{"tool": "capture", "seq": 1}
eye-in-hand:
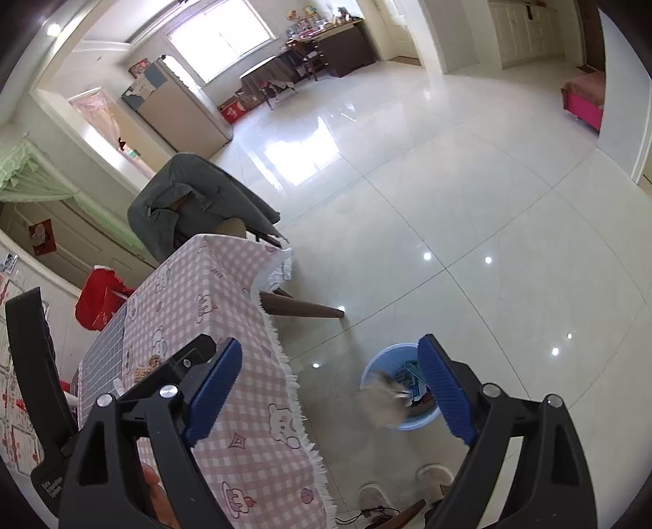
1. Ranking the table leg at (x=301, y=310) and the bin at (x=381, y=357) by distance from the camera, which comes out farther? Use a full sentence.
Of the table leg at (x=301, y=310) and the bin at (x=381, y=357), the more remote from the camera is the table leg.
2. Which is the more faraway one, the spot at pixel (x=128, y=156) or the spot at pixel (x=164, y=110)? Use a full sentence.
Between the spot at pixel (x=128, y=156) and the spot at pixel (x=164, y=110), the greater distance from the camera belongs to the spot at pixel (x=164, y=110).
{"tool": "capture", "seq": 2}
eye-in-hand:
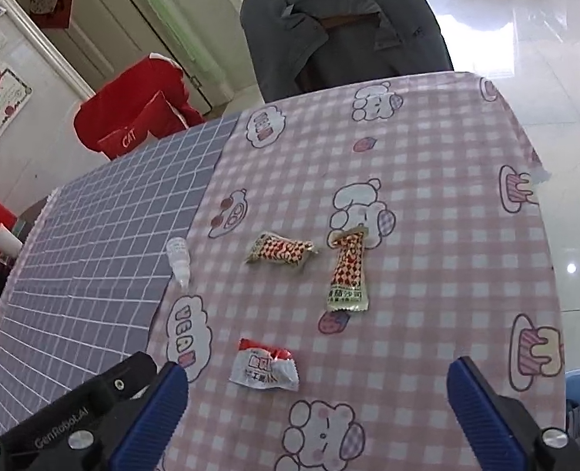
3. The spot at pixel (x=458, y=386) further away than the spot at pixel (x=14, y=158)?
no
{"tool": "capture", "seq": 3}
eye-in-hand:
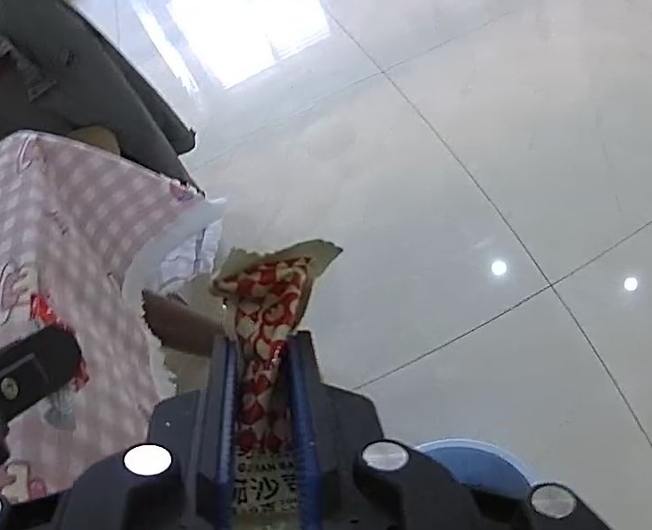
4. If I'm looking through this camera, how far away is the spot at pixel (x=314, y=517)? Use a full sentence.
The range from the camera to the spot at pixel (x=314, y=517) is 0.07 m.
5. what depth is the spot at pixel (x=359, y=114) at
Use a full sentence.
The distance from the camera to the spot at pixel (x=359, y=114) is 1.40 m.
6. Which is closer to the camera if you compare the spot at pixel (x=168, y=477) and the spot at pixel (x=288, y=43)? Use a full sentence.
In this photo, of the spot at pixel (x=168, y=477) and the spot at pixel (x=288, y=43), the one closer to the camera is the spot at pixel (x=168, y=477).
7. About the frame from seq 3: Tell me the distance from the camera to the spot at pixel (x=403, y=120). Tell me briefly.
The spot at pixel (x=403, y=120) sits 1.34 m from the camera.
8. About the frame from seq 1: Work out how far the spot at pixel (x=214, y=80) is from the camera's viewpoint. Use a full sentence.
The camera sees the spot at pixel (x=214, y=80) at a depth of 3.07 m.
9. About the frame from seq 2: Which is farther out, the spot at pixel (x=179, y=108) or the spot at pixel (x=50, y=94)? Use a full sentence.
Comparing how far the spot at pixel (x=179, y=108) and the spot at pixel (x=50, y=94) are from the camera, the farther is the spot at pixel (x=50, y=94).
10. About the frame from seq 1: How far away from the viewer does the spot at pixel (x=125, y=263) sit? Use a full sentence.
Measured from the camera, the spot at pixel (x=125, y=263) is 1.90 m away.
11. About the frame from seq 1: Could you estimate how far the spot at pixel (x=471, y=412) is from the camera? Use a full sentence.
The distance from the camera to the spot at pixel (x=471, y=412) is 0.06 m.
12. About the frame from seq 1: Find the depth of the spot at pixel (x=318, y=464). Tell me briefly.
The depth of the spot at pixel (x=318, y=464) is 0.32 m.
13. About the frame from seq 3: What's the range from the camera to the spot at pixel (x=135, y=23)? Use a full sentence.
The estimated depth of the spot at pixel (x=135, y=23) from the camera is 2.26 m.
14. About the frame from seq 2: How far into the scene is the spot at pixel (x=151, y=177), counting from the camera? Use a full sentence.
The estimated depth of the spot at pixel (x=151, y=177) from the camera is 0.57 m.
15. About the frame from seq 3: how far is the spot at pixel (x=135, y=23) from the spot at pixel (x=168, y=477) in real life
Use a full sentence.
The distance separating the spot at pixel (x=168, y=477) and the spot at pixel (x=135, y=23) is roughly 2.61 m.
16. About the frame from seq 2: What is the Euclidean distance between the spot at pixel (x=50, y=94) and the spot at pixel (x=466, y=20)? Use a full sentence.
The distance of the spot at pixel (x=50, y=94) from the spot at pixel (x=466, y=20) is about 2.33 m.
